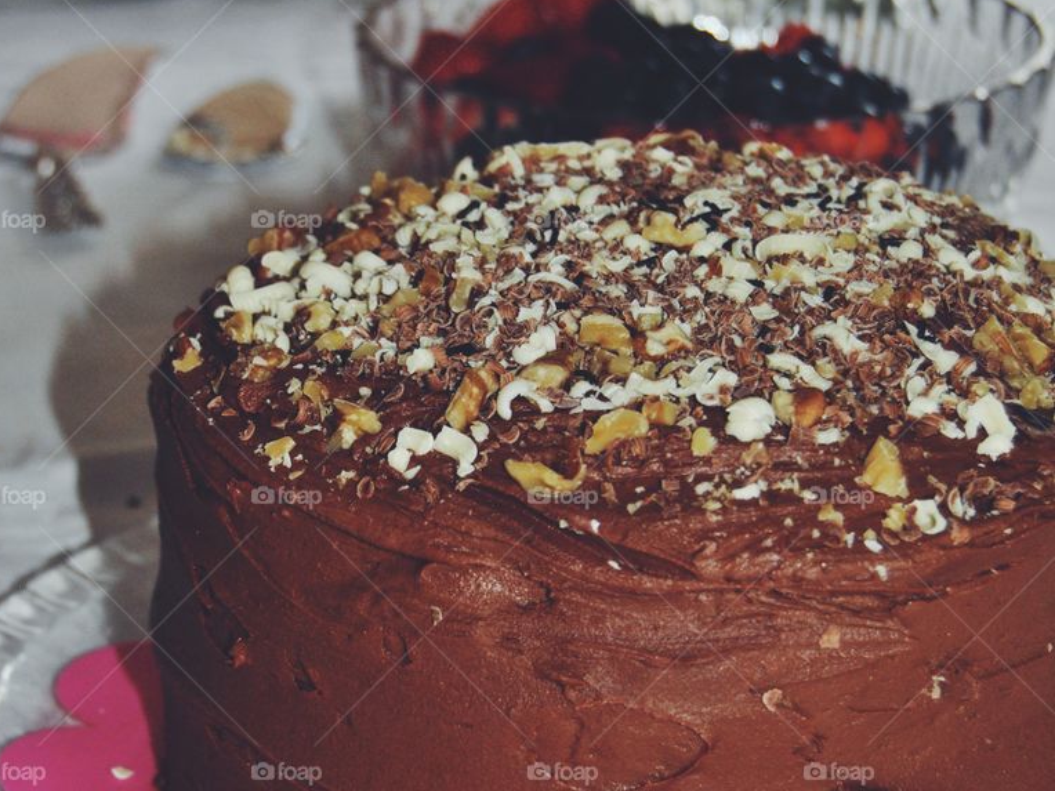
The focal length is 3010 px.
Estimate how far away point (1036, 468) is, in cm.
66.9
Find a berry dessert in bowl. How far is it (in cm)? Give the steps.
Pixel: (713, 61)
Opposite edges: (358, 44), (1047, 76)
Span in the image = sqrt((1047 - 358)**2 + (76 - 44)**2) = 690 px
Actual span ~ 21.0 cm
Distance from the camera = focal length * actual span / span in the image = 3010 * 21.0 / 690 = 91.6 cm
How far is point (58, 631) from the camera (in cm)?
79.3
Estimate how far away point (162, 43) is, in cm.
112.8
